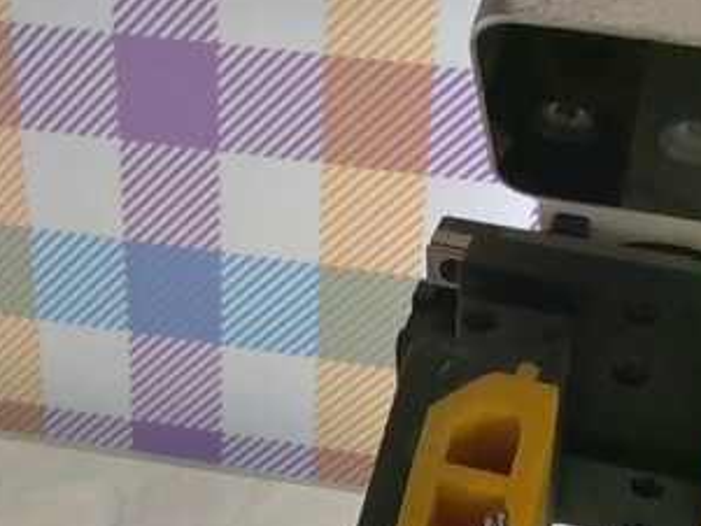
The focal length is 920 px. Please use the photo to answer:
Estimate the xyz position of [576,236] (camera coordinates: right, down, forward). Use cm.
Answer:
(4.4, -0.5, 17.5)

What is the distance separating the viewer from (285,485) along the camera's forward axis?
30.19 inches

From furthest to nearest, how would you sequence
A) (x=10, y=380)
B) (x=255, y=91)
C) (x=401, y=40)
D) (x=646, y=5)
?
(x=10, y=380)
(x=255, y=91)
(x=401, y=40)
(x=646, y=5)

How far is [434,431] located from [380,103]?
614 mm

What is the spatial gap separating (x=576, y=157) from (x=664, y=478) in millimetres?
73

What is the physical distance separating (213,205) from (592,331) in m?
0.67

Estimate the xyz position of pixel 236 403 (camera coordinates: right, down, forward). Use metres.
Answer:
(-0.102, 0.129, 0.860)

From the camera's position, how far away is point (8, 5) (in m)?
0.80

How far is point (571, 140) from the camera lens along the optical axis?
12.9cm

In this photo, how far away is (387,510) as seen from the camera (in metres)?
0.14

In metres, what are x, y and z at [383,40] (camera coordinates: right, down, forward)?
(0.027, -0.173, 0.721)

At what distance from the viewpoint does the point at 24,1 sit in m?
0.79

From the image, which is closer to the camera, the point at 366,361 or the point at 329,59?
the point at 329,59

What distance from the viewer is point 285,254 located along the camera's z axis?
2.630 ft

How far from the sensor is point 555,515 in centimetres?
18.6

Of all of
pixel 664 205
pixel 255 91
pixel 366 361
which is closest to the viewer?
pixel 664 205

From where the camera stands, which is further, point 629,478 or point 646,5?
point 629,478

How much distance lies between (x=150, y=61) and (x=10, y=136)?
150 mm

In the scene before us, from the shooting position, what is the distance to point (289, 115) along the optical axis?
29.96 inches

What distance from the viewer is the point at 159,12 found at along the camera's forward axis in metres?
0.77

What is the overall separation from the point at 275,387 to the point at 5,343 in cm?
26.2

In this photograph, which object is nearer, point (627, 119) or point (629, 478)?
point (627, 119)

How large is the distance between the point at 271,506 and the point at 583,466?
59.2 cm
